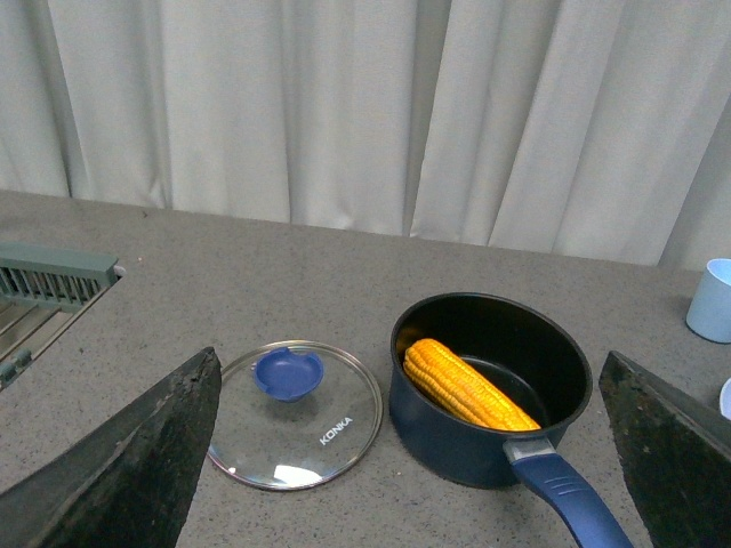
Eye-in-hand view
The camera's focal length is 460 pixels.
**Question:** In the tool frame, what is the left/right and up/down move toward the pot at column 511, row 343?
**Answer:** Right 0.139 m; down 0.220 m

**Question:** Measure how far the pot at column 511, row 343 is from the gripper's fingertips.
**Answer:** About 0.391 m

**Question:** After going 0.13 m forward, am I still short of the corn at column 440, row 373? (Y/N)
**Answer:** Y

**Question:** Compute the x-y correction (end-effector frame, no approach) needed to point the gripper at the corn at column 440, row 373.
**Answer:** Right 0.058 m; down 0.210 m

